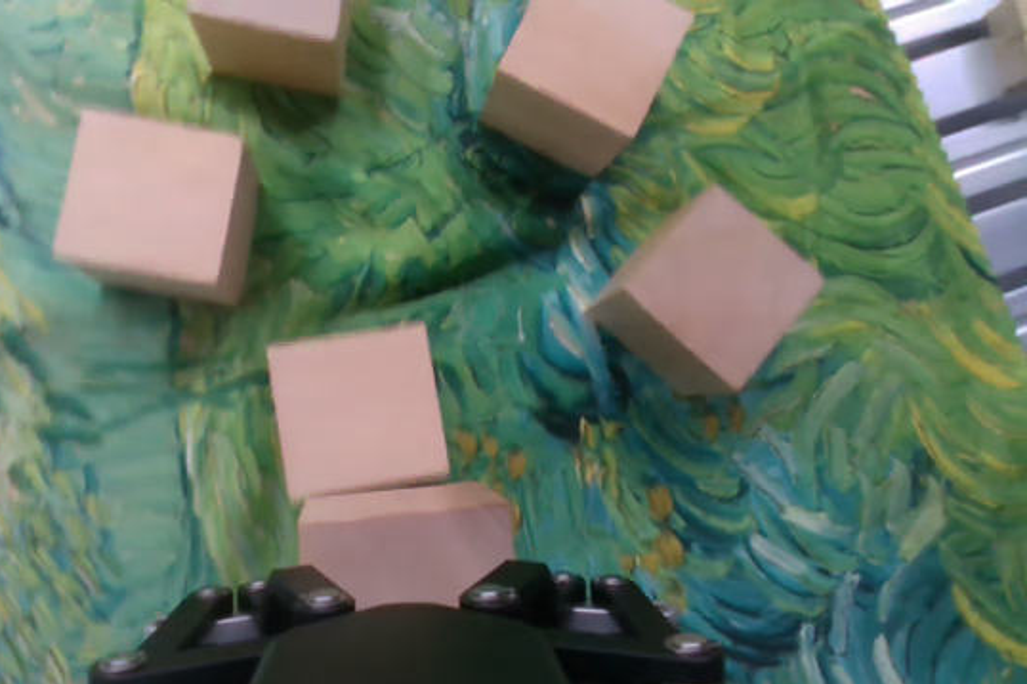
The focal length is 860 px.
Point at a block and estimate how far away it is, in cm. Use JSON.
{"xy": [707, 297], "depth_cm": 33.1}
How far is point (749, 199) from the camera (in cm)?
39.7
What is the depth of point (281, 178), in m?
0.381
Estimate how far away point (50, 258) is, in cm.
36.9
